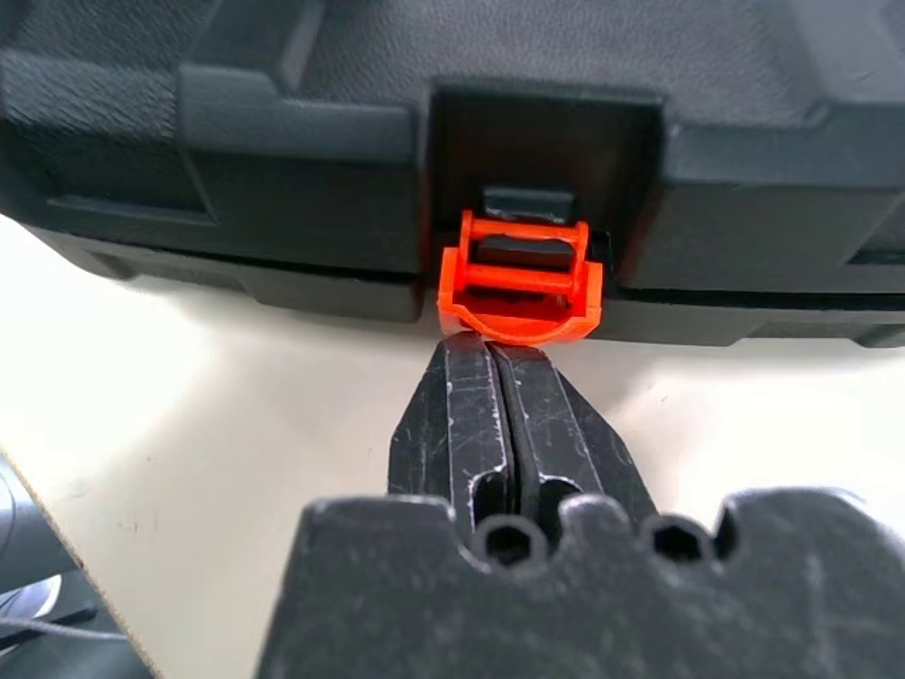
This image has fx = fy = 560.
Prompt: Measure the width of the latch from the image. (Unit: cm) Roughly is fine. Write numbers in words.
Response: three centimetres

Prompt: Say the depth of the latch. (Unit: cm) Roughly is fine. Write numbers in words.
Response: ten centimetres

